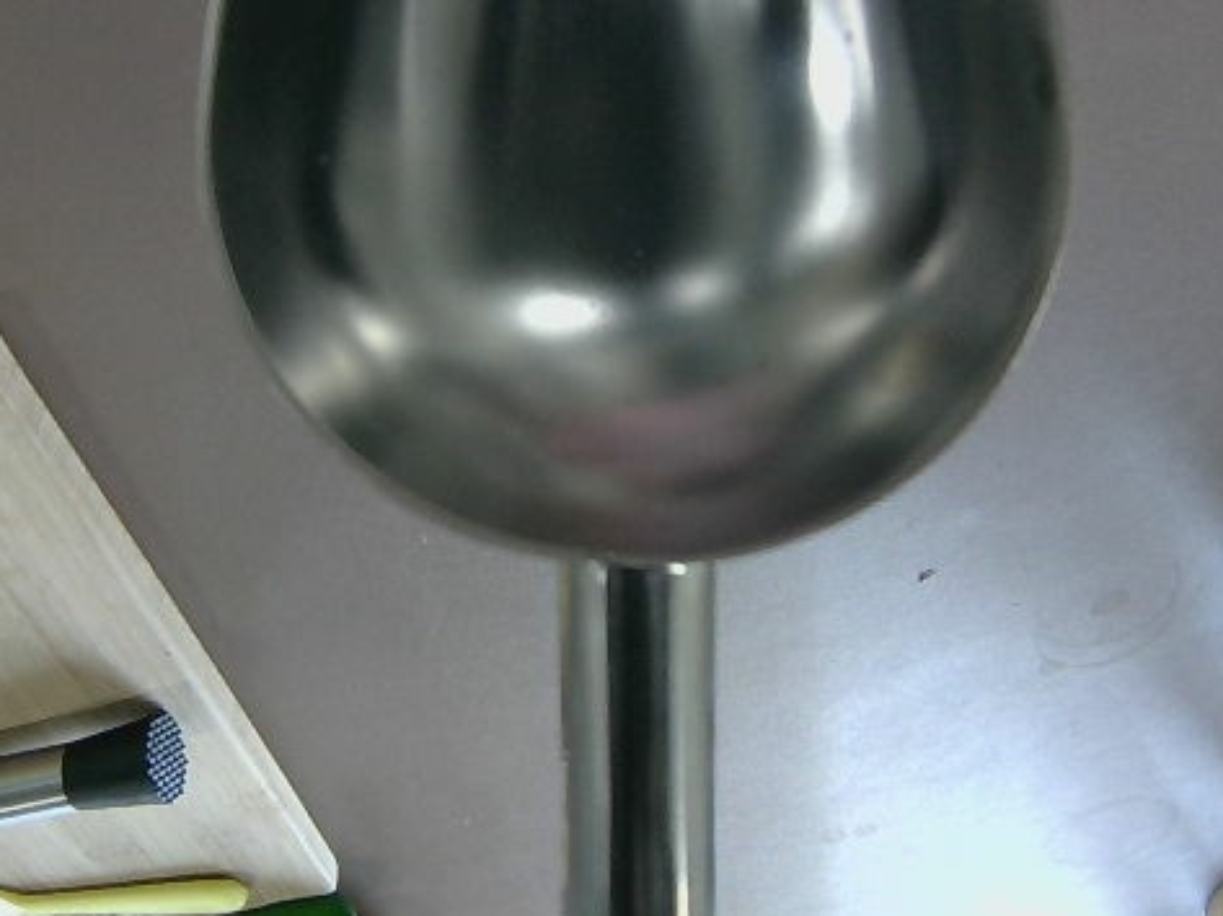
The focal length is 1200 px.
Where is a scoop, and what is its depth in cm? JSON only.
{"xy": [637, 97], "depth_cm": 11.7}
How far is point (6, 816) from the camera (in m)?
0.426
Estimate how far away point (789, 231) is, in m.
0.122
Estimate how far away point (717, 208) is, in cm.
12.0
